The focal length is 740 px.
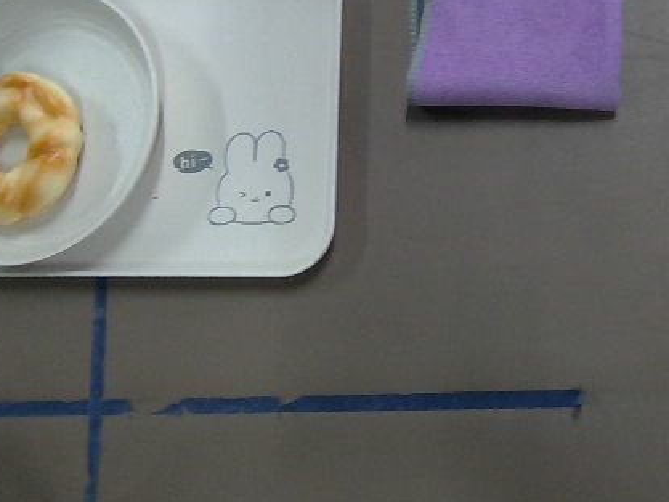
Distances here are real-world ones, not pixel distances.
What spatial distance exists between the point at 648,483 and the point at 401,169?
9.00 inches

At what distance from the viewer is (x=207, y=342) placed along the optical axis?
48.5 cm

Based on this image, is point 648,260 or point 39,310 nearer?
point 648,260

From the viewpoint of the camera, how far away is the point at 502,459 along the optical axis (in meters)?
0.425

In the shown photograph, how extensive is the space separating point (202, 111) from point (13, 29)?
0.162 meters

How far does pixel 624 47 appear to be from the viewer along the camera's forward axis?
17.20 inches

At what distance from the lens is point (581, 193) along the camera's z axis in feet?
1.419

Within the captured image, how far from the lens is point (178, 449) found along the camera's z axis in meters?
0.480

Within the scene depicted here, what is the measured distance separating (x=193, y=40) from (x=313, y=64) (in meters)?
0.092

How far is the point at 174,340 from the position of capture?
49.1cm

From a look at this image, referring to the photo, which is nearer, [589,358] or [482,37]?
[589,358]

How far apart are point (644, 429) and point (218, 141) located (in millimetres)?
317

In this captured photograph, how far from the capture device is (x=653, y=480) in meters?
0.401

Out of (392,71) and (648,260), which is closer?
(648,260)

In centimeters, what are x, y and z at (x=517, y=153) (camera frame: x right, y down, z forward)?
(11.2, -6.0, 44.7)

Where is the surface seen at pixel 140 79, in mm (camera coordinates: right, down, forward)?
(-134, -119, 515)

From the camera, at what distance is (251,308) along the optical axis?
0.480m

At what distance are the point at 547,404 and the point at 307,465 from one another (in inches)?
5.78

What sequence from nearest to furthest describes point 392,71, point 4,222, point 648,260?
point 648,260, point 392,71, point 4,222

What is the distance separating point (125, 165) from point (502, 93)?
256 millimetres

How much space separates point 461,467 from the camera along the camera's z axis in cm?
43.0

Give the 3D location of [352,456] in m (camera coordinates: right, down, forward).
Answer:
(0.011, 0.121, 0.449)

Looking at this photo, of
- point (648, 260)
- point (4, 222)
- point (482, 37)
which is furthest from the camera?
point (4, 222)
